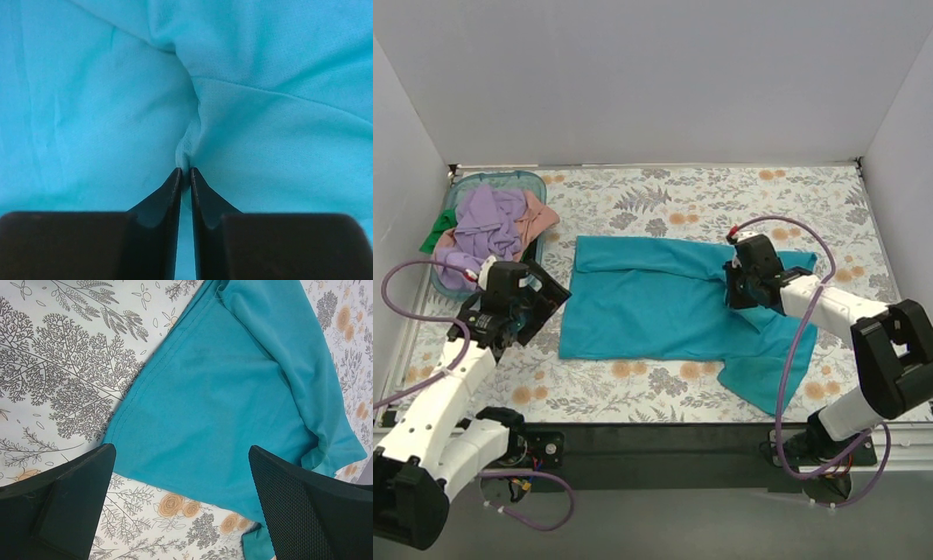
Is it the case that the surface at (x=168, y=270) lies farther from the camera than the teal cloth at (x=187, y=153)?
No
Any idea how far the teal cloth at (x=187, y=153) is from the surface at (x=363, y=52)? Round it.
12 cm
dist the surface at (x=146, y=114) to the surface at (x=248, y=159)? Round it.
8 cm
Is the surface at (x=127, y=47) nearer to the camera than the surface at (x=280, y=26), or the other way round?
The surface at (x=280, y=26)
